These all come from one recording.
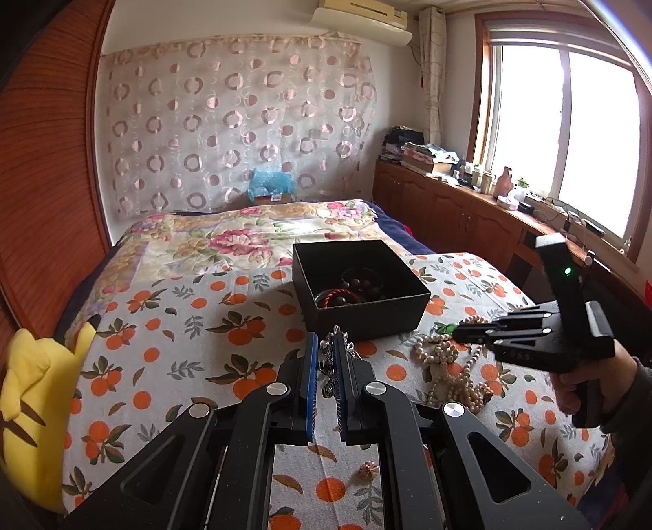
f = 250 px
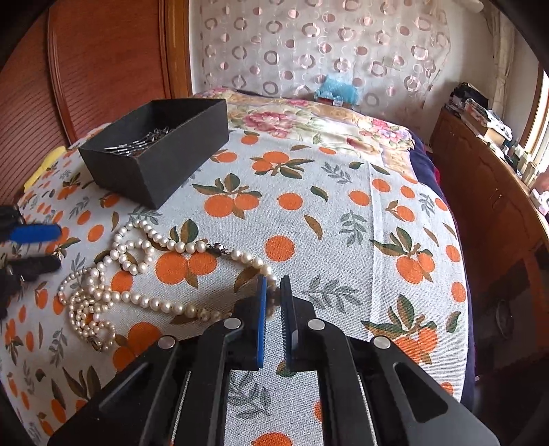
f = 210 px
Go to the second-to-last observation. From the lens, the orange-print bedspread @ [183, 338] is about 0.8 ft away.
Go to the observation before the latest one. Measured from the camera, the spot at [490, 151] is 5.1 ft away.
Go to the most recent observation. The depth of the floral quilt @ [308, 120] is 3.2 ft.
